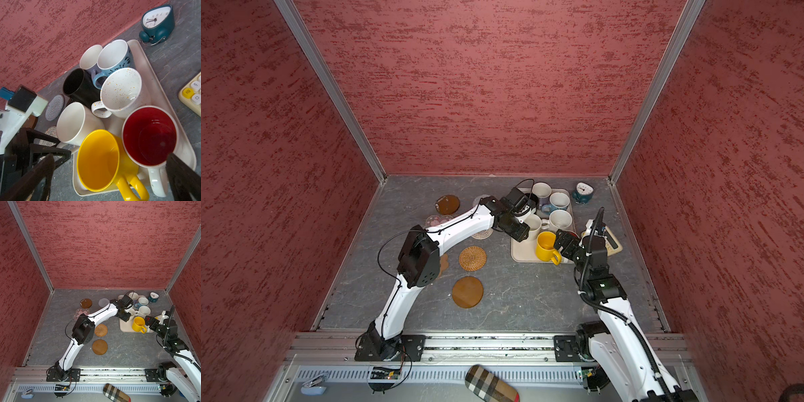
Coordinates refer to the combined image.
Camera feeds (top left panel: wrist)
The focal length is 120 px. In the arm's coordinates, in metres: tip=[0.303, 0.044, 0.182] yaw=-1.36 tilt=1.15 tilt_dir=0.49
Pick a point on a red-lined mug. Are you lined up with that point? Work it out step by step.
Red-lined mug: at (150, 136)
Going straight down, the gripper lands at: (141, 168)
Error right in the picture: about 0.007 m
Error up in the picture: about 0.057 m
Picture right, in the arm's axes = (cos(yaw), sin(yaw)) = (cos(-1.36), sin(-1.36)) = (0.209, -0.978)
Picture up, in the arm's axes = (-sin(yaw), cos(yaw)) = (0.978, 0.209)
Move = error right * picture right + error up * picture up = 0.007 * (0.209, -0.978) + 0.057 * (0.978, 0.209) = (0.057, 0.005) m
New position = tip + move = (0.303, 0.044) + (0.057, 0.005) = (0.360, 0.049) m
Distance to move = sqrt(0.057^2 + 0.005^2) = 0.057 m
Lined up (within 0.02 m)? 0.057 >= 0.02, so no
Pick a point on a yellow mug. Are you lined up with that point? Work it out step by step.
Yellow mug: at (99, 159)
Going straight down, the gripper lands at: (141, 168)
Error right in the picture: about -0.099 m
Error up in the picture: about 0.022 m
Picture right, in the arm's axes = (cos(yaw), sin(yaw)) = (cos(-1.36), sin(-1.36)) = (0.209, -0.978)
Picture up, in the arm's axes = (-sin(yaw), cos(yaw)) = (0.978, 0.209)
Move = error right * picture right + error up * picture up = -0.099 * (0.209, -0.978) + 0.022 * (0.978, 0.209) = (0.001, 0.101) m
New position = tip + move = (0.303, 0.044) + (0.001, 0.101) = (0.304, 0.145) m
Distance to move = sqrt(0.001^2 + 0.101^2) = 0.101 m
Lined up (within 0.02 m)? 0.101 >= 0.02, so no
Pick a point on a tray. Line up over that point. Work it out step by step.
Tray: at (159, 92)
Going straight down, the gripper lands at: (141, 168)
Error right in the picture: about 0.046 m
Error up in the picture: about 0.149 m
Picture right, in the arm's axes = (cos(yaw), sin(yaw)) = (cos(-1.36), sin(-1.36)) = (0.209, -0.978)
Picture up, in the arm's axes = (-sin(yaw), cos(yaw)) = (0.978, 0.209)
Move = error right * picture right + error up * picture up = 0.046 * (0.209, -0.978) + 0.149 * (0.978, 0.209) = (0.155, -0.014) m
New position = tip + move = (0.303, 0.044) + (0.155, -0.014) = (0.458, 0.030) m
Distance to move = sqrt(0.155^2 + (-0.014)^2) = 0.156 m
Lined up before the move (within 0.02 m)? 0.156 >= 0.02, so no
